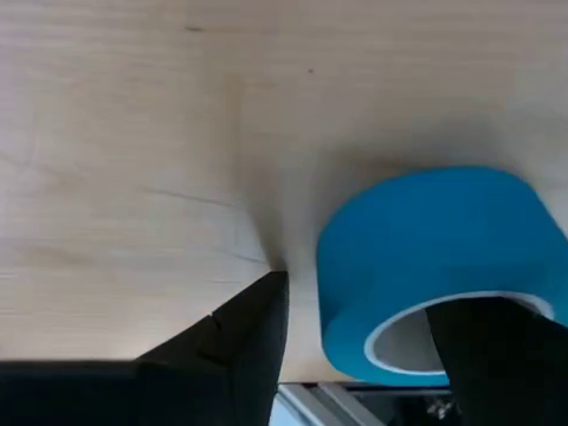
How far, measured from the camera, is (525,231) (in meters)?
0.070

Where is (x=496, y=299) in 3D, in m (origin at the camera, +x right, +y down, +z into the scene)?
(0.045, 0.018, 0.076)

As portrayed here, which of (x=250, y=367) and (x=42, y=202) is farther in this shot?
(x=42, y=202)

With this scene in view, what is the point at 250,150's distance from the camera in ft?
0.256

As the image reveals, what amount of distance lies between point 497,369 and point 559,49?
0.057 meters

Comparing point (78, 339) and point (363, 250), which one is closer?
point (363, 250)

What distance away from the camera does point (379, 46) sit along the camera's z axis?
0.061 metres

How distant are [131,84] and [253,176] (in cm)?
2.9

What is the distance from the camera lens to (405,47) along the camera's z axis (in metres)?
0.061

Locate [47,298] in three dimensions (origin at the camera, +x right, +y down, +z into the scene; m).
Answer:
(-0.070, 0.026, 0.120)

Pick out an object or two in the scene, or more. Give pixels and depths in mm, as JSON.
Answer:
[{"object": "tabletop", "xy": [82, 141], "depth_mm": 77}, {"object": "table", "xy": [116, 141], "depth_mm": 77}, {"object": "blue tape roll", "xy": [453, 266], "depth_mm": 69}]

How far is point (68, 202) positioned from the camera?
0.090 m

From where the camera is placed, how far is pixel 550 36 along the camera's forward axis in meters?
0.058

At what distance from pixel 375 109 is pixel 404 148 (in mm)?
12

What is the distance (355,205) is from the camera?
3.43 inches

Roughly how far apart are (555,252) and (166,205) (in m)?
0.082

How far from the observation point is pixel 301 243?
100mm
